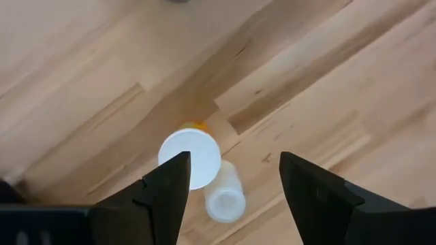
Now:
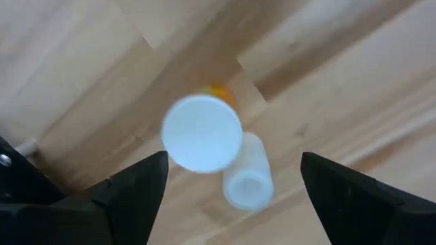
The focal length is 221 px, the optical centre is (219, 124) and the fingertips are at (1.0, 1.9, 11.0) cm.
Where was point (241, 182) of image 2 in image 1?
[220, 198]
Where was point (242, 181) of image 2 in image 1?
[221, 197]
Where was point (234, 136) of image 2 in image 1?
[215, 159]
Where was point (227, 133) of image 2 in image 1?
[210, 157]
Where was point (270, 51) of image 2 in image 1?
[240, 95]
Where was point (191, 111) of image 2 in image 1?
[182, 140]
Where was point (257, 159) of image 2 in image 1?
[232, 180]
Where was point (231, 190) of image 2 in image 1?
[212, 206]
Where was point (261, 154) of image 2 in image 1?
[236, 177]
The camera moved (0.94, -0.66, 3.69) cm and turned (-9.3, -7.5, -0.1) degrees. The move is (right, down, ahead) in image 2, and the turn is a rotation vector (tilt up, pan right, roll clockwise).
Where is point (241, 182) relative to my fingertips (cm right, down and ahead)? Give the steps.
In image 1: (220, 198)
Lens distortion: small
Corrected for the turn = (220, 198) rotated by (9.3, 7.5, 0.1) degrees = (248, 160)
Disparity in y = 160 - 182 = -22 px
Pixels from centre = 160 - 124 = 36 px
Depth = (focal length · move down - pixels from centre · move ahead) / disparity = (221 · (-0.66) - 36 · 3.69) / (-22) = (-145.86 - 132.84) / (-22) = -278.7 / (-22) = 12.7 cm
Right of the camera = (x - centre x) · depth / focal length = (241 - 219) · 12.7 / 221 = 1.3 cm
Down from the camera = (y - centre y) · depth / focal length = (182 - 124) · 12.7 / 221 = 3.3 cm
From the fingertips = (right, down, depth) - fingertips = (1.3, 3.3, 12.7) - (1.0, 1.9, 11.0) = (0.3, 1.4, 1.7) cm
Is that point where the fingertips would close? no
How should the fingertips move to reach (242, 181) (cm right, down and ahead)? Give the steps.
In image 1: (221, 197)
Lens distortion: small
Corrected for the turn = (221, 197) rotated by (9.3, 7.5, 0.1) degrees = (249, 159)
Disparity in y = 159 - 181 = -22 px
Pixels from centre = 159 - 124 = 35 px
Depth = (focal length · move down - pixels from centre · move ahead) / disparity = (221 · (-0.66) - 35 · 3.69) / (-22) = (-145.86 - 129.15) / (-22) = -275.01 / (-22) = 12.5 cm
Right of the camera = (x - centre x) · depth / focal length = (242 - 219) · 12.5 / 221 = 1.3 cm
Down from the camera = (y - centre y) · depth / focal length = (181 - 124) · 12.5 / 221 = 3.2 cm
From the fingertips = (right, down, depth) - fingertips = (1.3, 3.2, 12.5) - (1.0, 1.9, 11.0) = (0.3, 1.3, 1.5) cm
Is that point where the fingertips would close? maybe
